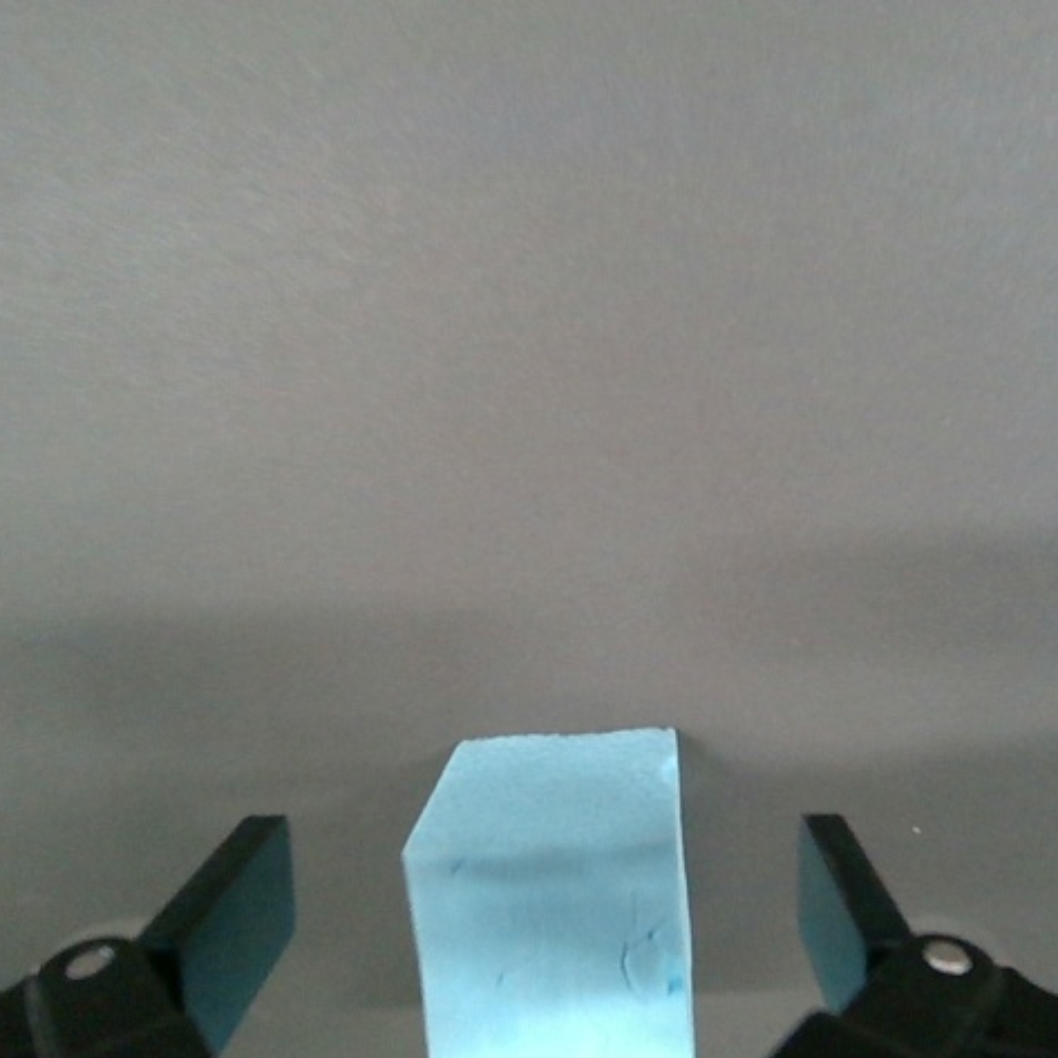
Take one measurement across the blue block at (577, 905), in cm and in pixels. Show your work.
Real size ≈ 5.5 cm
Opposite edges: (413, 914), (687, 900)
Size in pixels = √((687 - 413)² + (914 - 900)²) = 274 px
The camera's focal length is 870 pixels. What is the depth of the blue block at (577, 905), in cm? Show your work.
Distance from the camera = focal length · real size / size in pixels = 870 · 5.5 / 274 = 17.5 cm
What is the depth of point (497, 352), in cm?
20.9
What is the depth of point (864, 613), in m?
0.218
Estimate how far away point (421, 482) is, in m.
0.215
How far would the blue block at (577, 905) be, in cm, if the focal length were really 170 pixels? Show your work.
Distance from the camera = focal length · real size / size in pixels = 170 · 5.5 / 274 = 3.4 cm
